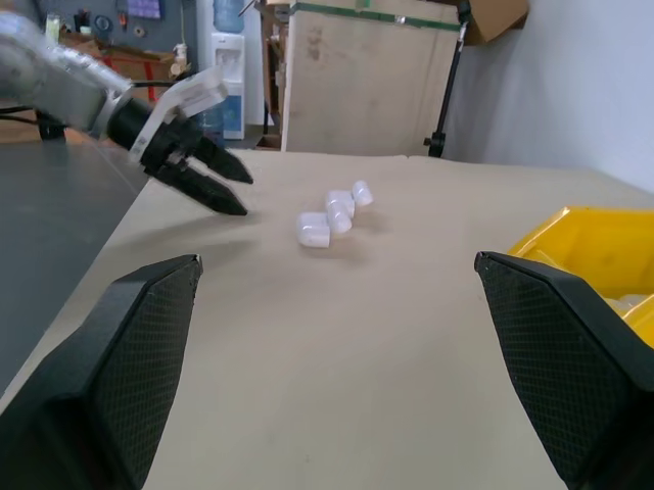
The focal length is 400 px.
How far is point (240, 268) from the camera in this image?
13.28 inches

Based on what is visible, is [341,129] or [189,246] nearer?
[189,246]

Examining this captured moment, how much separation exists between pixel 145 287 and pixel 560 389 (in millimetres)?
77

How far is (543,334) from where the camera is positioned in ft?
0.248

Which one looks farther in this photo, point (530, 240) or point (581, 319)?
point (530, 240)

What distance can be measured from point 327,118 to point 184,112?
69.0 cm

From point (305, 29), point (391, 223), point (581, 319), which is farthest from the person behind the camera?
point (305, 29)

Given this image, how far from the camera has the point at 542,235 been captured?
1.107 feet

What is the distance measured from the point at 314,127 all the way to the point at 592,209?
0.767 meters

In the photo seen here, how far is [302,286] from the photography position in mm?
325

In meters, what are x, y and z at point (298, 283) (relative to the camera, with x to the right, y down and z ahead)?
(-0.018, 0.032, 0.328)

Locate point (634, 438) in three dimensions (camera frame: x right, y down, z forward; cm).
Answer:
(4.5, 2.8, 5.8)

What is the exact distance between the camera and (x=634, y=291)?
379mm

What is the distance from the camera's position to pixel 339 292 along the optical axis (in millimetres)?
323

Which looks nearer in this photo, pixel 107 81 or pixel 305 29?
pixel 107 81

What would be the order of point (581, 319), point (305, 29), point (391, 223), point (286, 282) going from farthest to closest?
1. point (305, 29)
2. point (391, 223)
3. point (286, 282)
4. point (581, 319)

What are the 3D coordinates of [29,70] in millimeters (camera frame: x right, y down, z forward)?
(-231, -137, 315)

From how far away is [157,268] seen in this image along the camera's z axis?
8.7 cm

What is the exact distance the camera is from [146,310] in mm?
72

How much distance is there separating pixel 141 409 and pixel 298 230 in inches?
12.77

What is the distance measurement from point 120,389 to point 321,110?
1.000 meters

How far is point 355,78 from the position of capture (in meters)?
0.962

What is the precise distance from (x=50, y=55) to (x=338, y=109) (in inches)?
29.33
